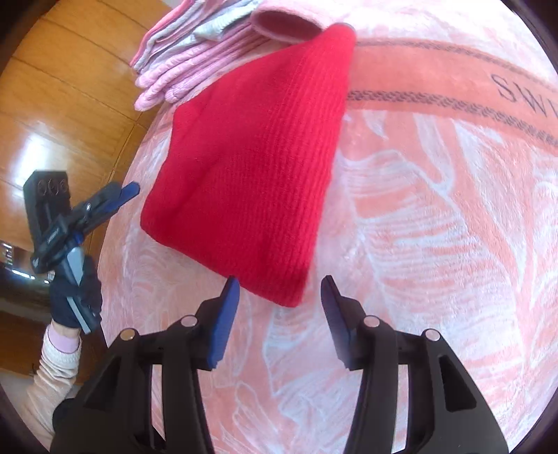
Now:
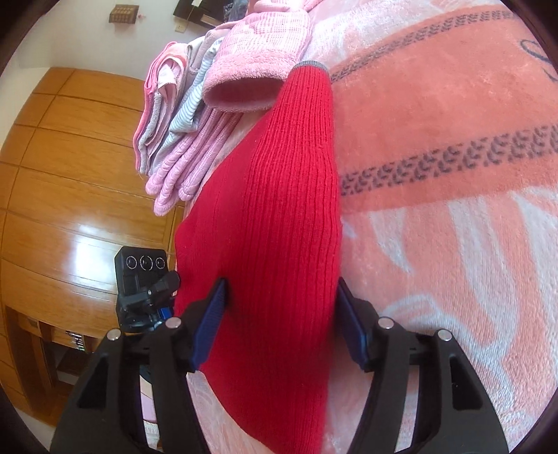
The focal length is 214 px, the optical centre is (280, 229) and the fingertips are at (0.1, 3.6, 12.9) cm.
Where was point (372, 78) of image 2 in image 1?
[385, 53]
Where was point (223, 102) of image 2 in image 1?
[261, 26]
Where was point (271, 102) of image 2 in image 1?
[300, 41]
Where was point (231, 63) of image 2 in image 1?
[291, 2]
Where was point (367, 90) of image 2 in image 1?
[379, 58]
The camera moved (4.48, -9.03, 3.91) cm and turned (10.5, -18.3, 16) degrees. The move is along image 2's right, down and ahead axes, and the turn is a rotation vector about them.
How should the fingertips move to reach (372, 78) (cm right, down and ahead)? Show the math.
Match in image 1: (385, 53)
Lens distortion: too large to triangulate
Depth ≈ 11.7 cm
Right of the camera ≈ 6.8 cm
Down from the camera ≈ -11.0 cm
From the fingertips = (right, down, depth) - fingertips = (6.8, -11.0, 11.7) - (0.1, 3.6, 12.9) = (6.7, -14.6, -1.2) cm
Between the fingers? no
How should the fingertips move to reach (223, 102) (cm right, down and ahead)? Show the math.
Match in image 1: (261, 26)
Lens distortion: too large to triangulate
Depth ≈ 24.0 cm
Right of the camera ≈ -7.6 cm
Down from the camera ≈ -16.6 cm
From the fingertips = (right, down, depth) - fingertips = (-7.6, -16.6, 24.0) - (0.1, 3.6, 12.9) = (-7.7, -20.2, 11.1) cm
Between the fingers? no
